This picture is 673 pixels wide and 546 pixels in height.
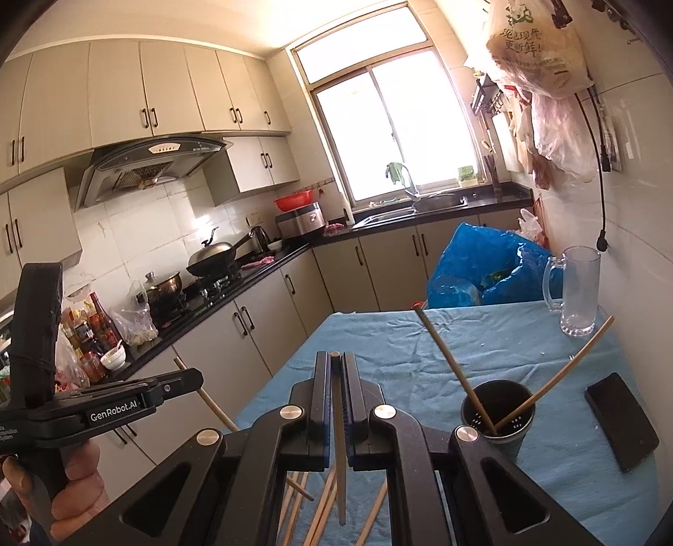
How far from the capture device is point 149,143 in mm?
920

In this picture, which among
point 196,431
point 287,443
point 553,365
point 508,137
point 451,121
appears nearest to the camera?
point 287,443

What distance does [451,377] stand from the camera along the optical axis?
0.391 m

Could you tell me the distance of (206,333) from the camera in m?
1.036

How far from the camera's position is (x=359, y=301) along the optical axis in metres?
1.836

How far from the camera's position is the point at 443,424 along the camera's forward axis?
30.9 cm

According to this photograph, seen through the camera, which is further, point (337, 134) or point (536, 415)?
point (337, 134)

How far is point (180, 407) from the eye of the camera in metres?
0.844

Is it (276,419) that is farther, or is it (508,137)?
(508,137)

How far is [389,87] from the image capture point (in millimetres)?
1707

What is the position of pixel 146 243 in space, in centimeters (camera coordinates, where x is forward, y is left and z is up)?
(128.4, 112.4, 19.3)

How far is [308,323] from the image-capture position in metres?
1.689

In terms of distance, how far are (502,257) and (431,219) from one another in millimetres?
719

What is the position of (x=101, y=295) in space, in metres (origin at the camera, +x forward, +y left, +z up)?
(0.998, 1.243, -0.095)

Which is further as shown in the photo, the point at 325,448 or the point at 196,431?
the point at 196,431

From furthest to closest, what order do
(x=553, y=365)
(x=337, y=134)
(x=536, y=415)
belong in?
(x=337, y=134) → (x=553, y=365) → (x=536, y=415)

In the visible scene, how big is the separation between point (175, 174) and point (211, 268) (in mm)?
730

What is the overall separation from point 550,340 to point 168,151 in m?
1.552

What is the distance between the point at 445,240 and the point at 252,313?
1117 mm

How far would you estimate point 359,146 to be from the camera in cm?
204.1

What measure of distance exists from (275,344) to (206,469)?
143.0 cm

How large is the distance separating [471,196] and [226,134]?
1.699 metres

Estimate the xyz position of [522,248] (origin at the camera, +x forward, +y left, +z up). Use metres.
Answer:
(0.623, -0.530, 0.077)
